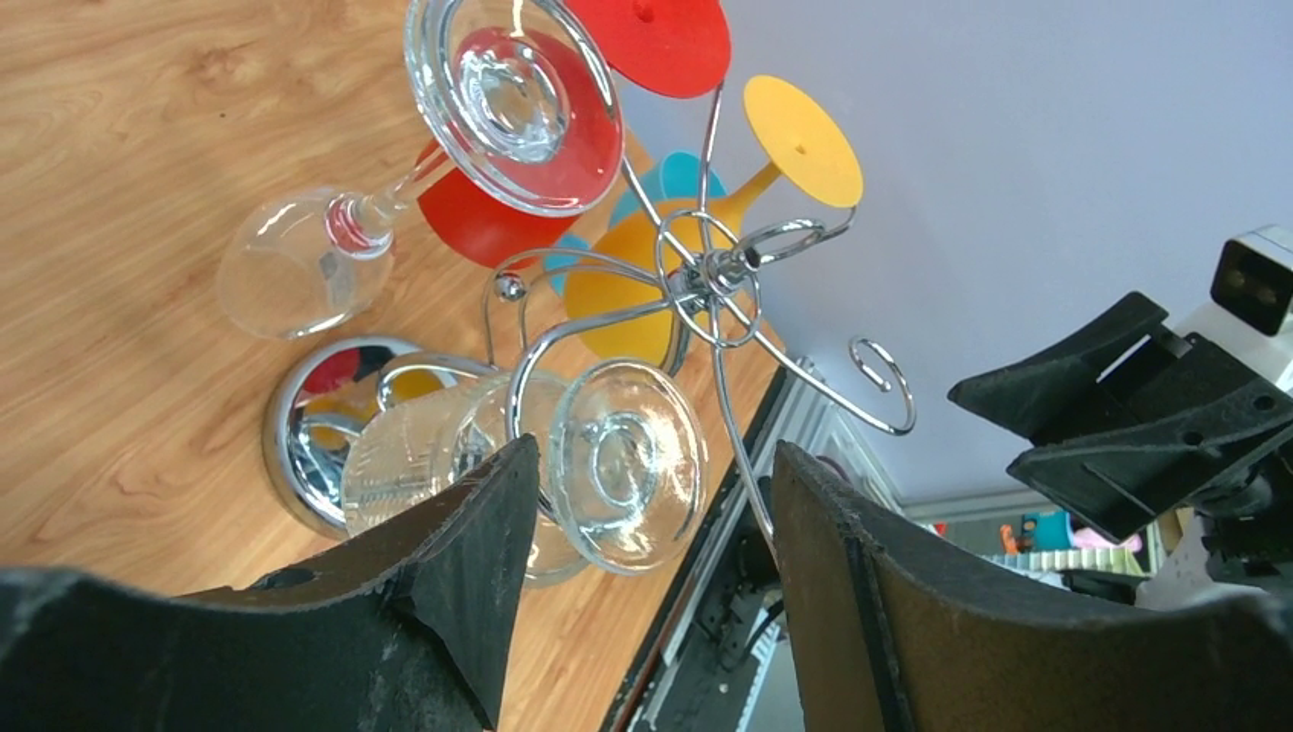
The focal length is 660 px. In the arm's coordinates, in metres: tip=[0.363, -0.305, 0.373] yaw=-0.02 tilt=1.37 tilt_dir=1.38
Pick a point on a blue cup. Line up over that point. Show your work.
Blue cup: pixel (671, 182)
Where the gripper would land: (595, 468)
Error right in the image ≈ 0.189 m
Error up in the image ≈ 0.304 m
Image right, in the arm's axes = (cos(yaw), sin(yaw)) = (cos(-0.02), sin(-0.02)) = (1.000, -0.020)
Image up, in the arm's axes = (-sin(yaw), cos(yaw)) = (0.020, 1.000)
Move = error right * image right + error up * image up = 0.189 * (1.000, -0.020) + 0.304 * (0.020, 1.000) = (0.195, 0.300) m
Target = tip + move = (0.363, -0.305) + (0.195, 0.300) = (0.558, -0.005) m
Length of the move = sqrt(0.195^2 + 0.300^2) = 0.358 m
Lined up before the move (within 0.02 m)? 0.358 >= 0.02, so no
